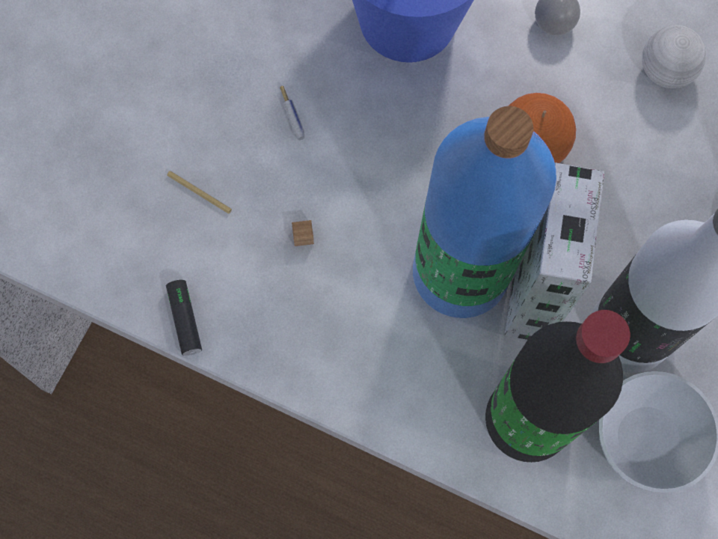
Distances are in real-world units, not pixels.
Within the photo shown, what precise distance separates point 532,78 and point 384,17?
0.178 meters

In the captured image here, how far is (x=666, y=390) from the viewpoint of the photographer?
38.80 inches

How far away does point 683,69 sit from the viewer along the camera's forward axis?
104.6 centimetres

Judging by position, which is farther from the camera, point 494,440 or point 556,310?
point 494,440

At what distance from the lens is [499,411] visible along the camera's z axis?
0.912m

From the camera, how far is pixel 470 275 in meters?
0.901

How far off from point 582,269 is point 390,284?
0.766 ft

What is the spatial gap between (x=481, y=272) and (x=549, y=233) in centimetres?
6.8

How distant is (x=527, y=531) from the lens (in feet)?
6.218

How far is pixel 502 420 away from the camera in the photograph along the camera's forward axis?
3.002 ft

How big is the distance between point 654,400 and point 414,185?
0.944 ft

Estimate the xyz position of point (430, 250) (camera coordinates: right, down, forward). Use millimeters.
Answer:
(57, -15, 908)

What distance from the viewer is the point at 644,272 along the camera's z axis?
2.751 feet

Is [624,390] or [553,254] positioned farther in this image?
[624,390]

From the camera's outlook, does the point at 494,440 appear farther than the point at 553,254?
Yes

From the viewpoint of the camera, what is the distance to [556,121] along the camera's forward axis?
1011 millimetres

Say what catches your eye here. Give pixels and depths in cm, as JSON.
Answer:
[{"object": "box", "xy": [557, 254], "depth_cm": 84.4}, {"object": "cube", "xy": [303, 233], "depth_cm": 102.5}]

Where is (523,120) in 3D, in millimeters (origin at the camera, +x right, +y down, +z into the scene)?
(106, -96, 740)
